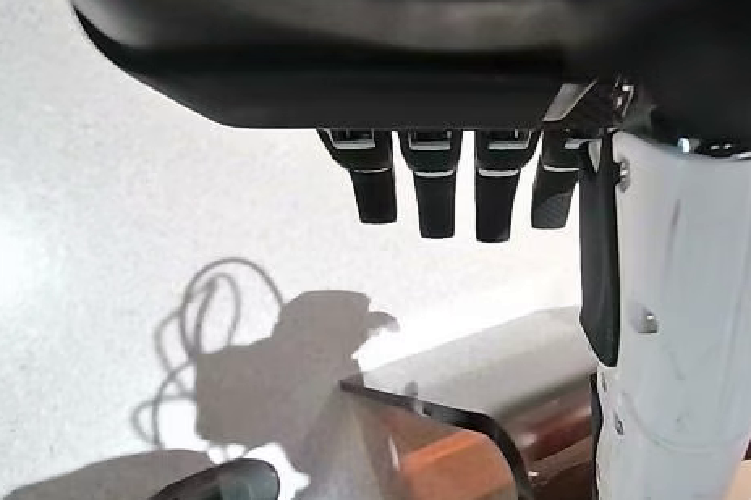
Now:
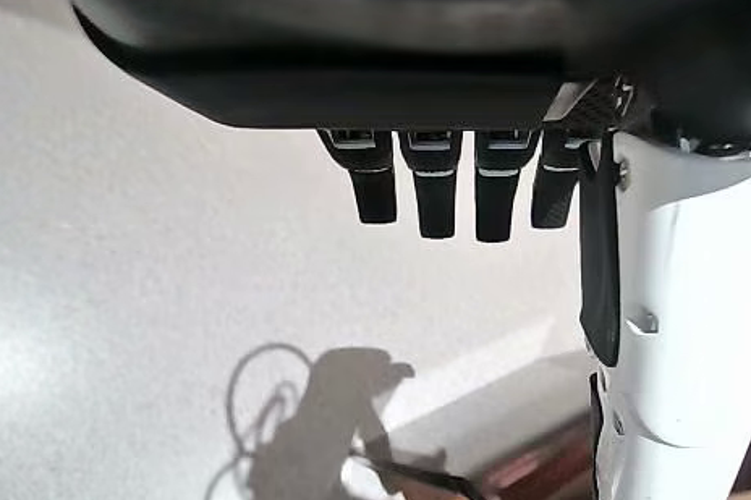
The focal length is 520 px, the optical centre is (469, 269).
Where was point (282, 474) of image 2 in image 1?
[267, 397]
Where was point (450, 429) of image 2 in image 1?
[444, 370]
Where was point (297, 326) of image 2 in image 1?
[292, 246]
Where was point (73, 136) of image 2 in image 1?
[58, 10]
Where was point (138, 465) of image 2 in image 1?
[115, 372]
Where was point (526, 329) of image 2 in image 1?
[529, 277]
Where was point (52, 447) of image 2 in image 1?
[22, 344]
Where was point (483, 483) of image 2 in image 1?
[514, 420]
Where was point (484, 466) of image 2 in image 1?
[514, 404]
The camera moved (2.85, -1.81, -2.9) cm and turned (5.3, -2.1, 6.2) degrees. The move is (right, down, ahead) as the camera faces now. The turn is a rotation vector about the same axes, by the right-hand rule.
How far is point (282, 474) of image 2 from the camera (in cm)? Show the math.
Same point in image 1: (267, 397)
Lens distortion: small
Without the rotation = (267, 397) rotated by (-5.3, 2.1, -6.2) degrees = (301, 468)
Shift in x = 301 − 282 = 19 px
Pixels from centre = 301 − 469 = -168 px
Depth = (focal length × move right − pixels from centre × move ahead) ÷ shift = (520 × 2.85 − (-168) × (-2.9)) ÷ 19 = (1482 − 487.2) ÷ 19 = 994.8 ÷ 19 = 52.4 cm
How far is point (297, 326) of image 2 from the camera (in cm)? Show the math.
Same point in image 1: (292, 246)
Lens distortion: small
Without the rotation = (292, 246) rotated by (-5.3, 2.1, -6.2) degrees = (314, 312)
Shift in x = 314 − 297 = 17 px
Pixels from centre = 314 − 469 = -155 px
Depth = (focal length × move right − pixels from centre × move ahead) ÷ shift = (520 × 2.85 − (-155) × (-2.9)) ÷ 17 = (1482 − 449.5) ÷ 17 = 1032.5 ÷ 17 = 60.7 cm
